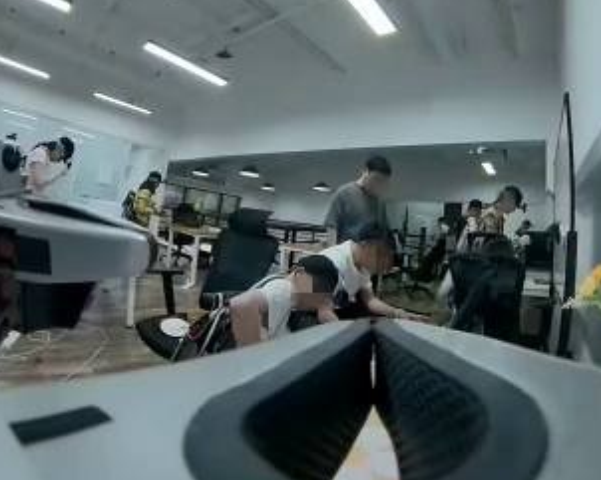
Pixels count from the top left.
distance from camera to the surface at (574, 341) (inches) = 78.7
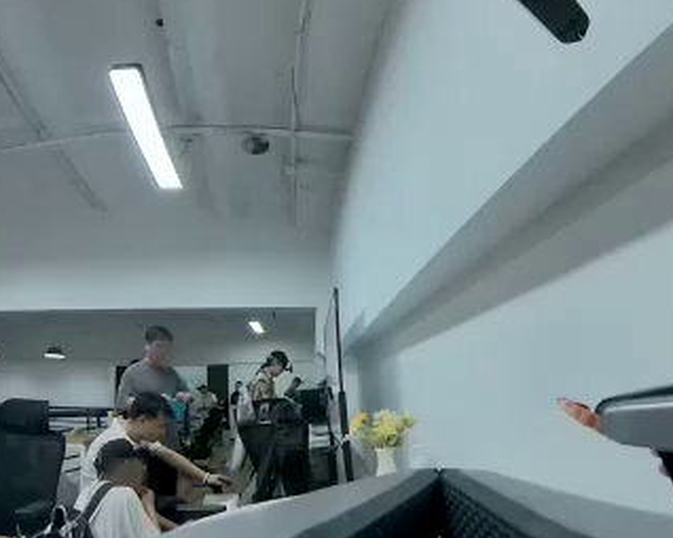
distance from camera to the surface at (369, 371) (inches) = 94.0
